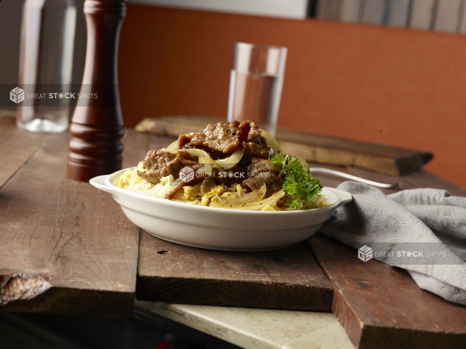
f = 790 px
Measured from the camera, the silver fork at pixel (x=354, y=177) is 101.0 cm away.
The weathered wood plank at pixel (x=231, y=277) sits 63.5 cm from the camera.
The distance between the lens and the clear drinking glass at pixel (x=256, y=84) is 109.7 cm.
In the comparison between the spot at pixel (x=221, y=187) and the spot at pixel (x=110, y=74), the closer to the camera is the spot at pixel (x=221, y=187).
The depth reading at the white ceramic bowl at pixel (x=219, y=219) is 65.1 cm.
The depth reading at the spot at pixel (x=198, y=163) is 70.5 cm.
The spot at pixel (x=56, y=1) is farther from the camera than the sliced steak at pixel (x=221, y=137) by 38.4 cm.
